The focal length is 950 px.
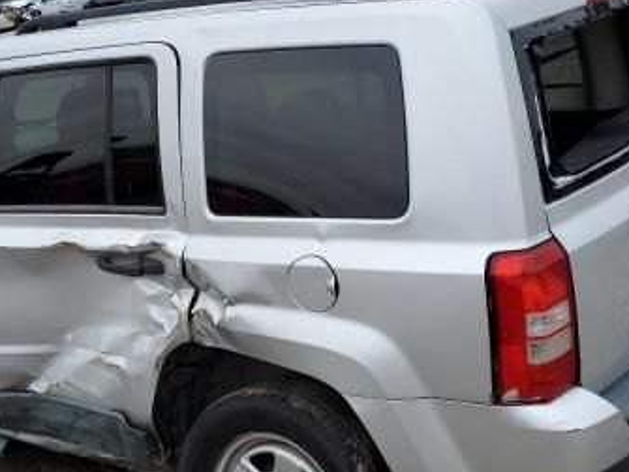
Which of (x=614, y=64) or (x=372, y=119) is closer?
(x=372, y=119)

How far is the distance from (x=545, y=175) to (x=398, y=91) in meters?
0.43

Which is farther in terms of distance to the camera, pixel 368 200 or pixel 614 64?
pixel 614 64

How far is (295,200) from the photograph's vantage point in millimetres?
2686

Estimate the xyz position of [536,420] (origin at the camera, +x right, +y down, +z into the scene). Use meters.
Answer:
(0.55, 0.46, 2.45)

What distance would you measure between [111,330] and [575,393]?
1.44 meters

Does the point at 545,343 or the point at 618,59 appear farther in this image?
the point at 618,59

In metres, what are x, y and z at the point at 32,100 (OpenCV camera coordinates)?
(-0.98, -0.47, 3.28)

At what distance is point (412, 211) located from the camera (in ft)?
8.18

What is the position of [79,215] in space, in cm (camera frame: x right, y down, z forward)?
(-78, -7, 312)

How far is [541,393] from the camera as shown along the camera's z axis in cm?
247

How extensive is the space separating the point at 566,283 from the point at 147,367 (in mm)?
1317

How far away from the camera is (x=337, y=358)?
8.47 feet

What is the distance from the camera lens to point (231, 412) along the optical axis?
2830mm

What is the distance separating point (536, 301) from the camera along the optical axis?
94.5 inches

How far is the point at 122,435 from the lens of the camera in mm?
3160

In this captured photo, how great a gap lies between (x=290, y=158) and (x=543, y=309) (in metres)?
0.80

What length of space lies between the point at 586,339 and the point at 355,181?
2.37 ft

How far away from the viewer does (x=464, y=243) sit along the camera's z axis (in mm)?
2430

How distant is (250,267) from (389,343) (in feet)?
1.51

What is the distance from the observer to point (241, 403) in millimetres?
2807
